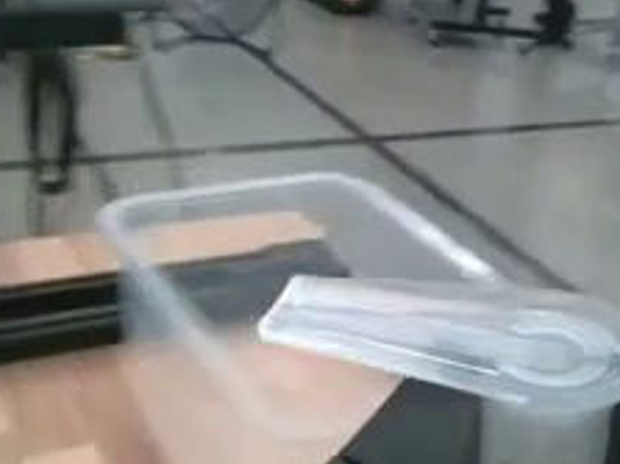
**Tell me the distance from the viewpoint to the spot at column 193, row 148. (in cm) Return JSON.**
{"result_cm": 322.9}

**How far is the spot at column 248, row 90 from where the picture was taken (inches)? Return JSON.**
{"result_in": 153.0}

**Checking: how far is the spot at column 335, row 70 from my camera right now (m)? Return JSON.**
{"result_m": 4.223}

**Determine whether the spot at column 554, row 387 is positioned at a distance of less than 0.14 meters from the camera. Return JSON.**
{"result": true}

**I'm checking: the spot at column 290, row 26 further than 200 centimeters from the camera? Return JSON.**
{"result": true}

